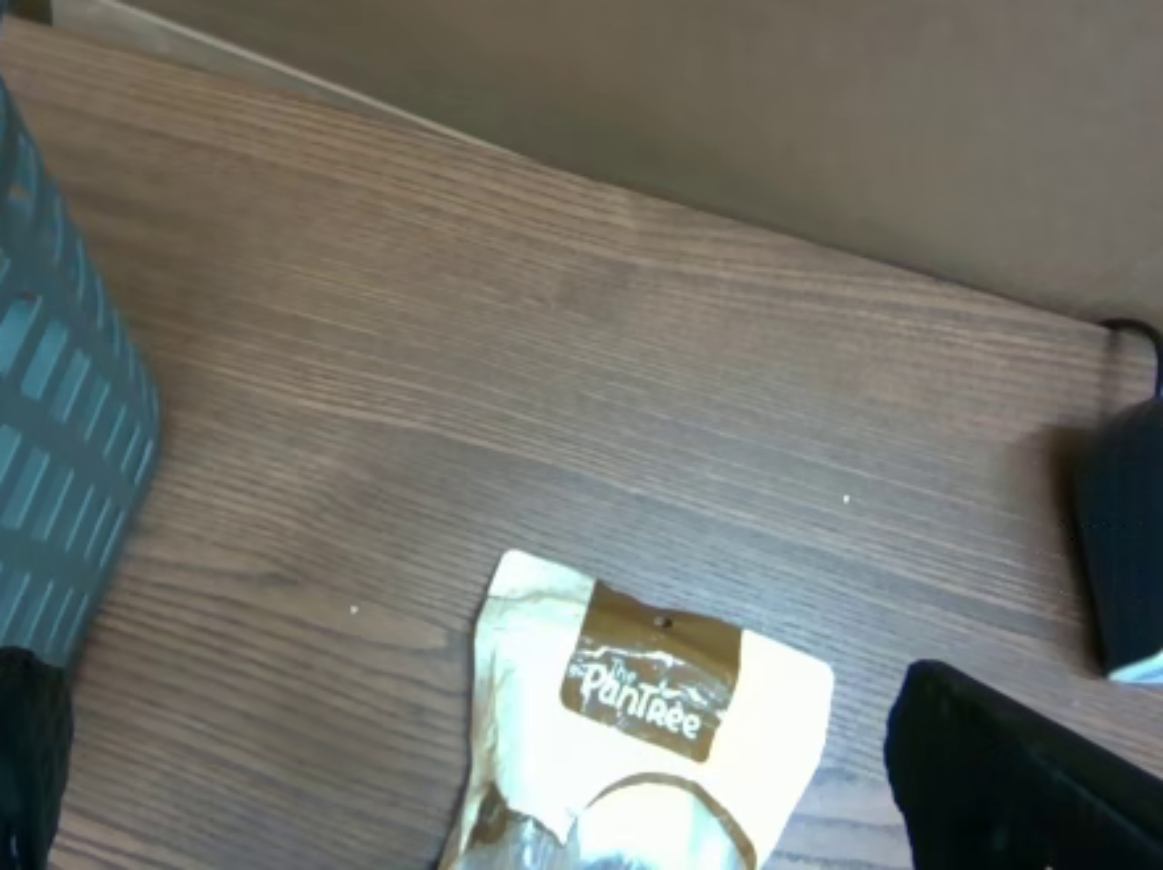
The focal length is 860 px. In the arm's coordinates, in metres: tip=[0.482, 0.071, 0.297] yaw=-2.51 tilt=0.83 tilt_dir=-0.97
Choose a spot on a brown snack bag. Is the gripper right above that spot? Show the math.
Brown snack bag: at (652, 713)
Spot straight below the gripper: (443, 727)
Offset right in the image ~ 0.087 m
Offset up in the image ~ 0.006 m
Image right, in the arm's axes = (cos(yaw), sin(yaw)) = (cos(-2.51), sin(-2.51)) = (-0.807, -0.590)
Image up, in the arm's axes = (-sin(yaw), cos(yaw)) = (0.590, -0.807)
Move = offset right * image right + offset up * image up = 0.087 * (-0.807, -0.590) + 0.006 * (0.590, -0.807) = (-0.067, -0.056) m
New position = tip + move = (0.482, 0.071) + (-0.067, -0.056) = (0.415, 0.015) m
Distance to move = sqrt((-0.067)**2 + (-0.056)**2) = 0.087 m
Lined up (within 0.02 m)? 0.087 >= 0.02, so no
